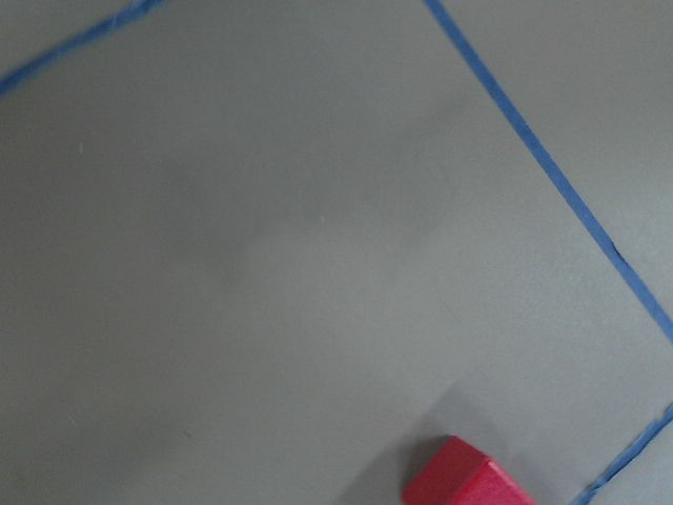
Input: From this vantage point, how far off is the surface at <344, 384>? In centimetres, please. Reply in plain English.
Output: Along the camera's viewing axis, the surface at <344, 384> is 29.2 cm out.
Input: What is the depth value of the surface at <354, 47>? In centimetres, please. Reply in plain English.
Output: The camera is separated from the surface at <354, 47> by 31.8 cm.
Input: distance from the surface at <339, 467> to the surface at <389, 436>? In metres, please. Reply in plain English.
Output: The distance from the surface at <339, 467> to the surface at <389, 436> is 0.035 m.
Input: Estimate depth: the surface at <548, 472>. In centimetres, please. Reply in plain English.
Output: The range from the camera to the surface at <548, 472> is 30.3 cm.
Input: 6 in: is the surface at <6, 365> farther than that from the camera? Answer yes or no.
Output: Yes
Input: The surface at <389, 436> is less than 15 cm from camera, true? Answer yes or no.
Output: No
